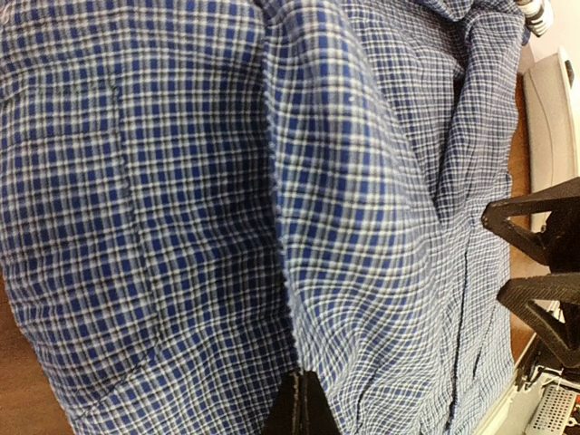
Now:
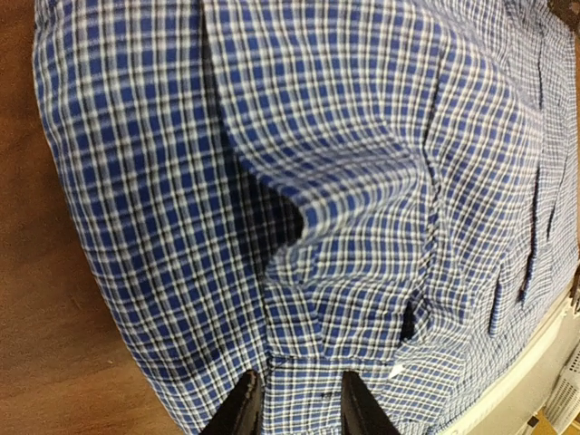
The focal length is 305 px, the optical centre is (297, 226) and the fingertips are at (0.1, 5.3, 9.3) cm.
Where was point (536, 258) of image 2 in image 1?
[458, 404]
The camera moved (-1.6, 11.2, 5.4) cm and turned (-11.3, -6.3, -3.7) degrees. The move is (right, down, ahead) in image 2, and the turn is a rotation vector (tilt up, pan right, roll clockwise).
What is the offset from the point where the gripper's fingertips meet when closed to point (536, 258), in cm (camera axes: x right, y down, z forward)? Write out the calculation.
Same point in image 1: (458, 404)
Lens distortion: too large to triangulate
Depth by eye ≈ 20.0 cm
Right of the camera ≈ 19.8 cm
Down from the camera ≈ 2.7 cm
From the fingertips = (right, down, depth) - fingertips = (19.8, 2.7, 20.0) - (0.1, 5.3, 9.3) = (19.7, -2.6, 10.7) cm
Between the fingers? no
